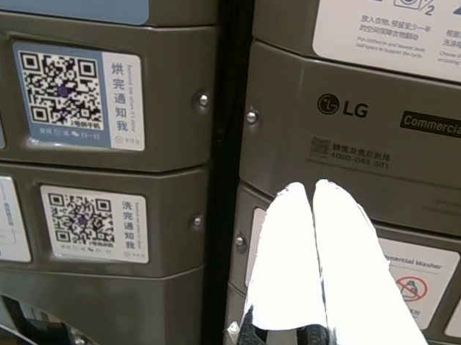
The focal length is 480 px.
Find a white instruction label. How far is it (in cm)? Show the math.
Location: (97, 221)
Endpoints: (46, 221), (146, 227)
Size in the image = √((146 − 46)² + (227 − 221)²) = 100 px
Actual size ≈ 9.8 cm
Depth = focal length × actual size / size in the image = 480 × 9.8 / 100 = 47.0 cm
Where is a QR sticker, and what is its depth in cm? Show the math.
Location: (61, 77)
Endpoints: (24, 86), (102, 95)
Size in the image = √((102 − 24)² + (95 − 86)²) = 79 px
Actual size ≈ 6.3 cm
Depth = focal length × actual size / size in the image = 480 × 6.3 / 79 = 38.3 cm
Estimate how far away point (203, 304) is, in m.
0.586
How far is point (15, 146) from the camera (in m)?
0.418
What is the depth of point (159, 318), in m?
0.559
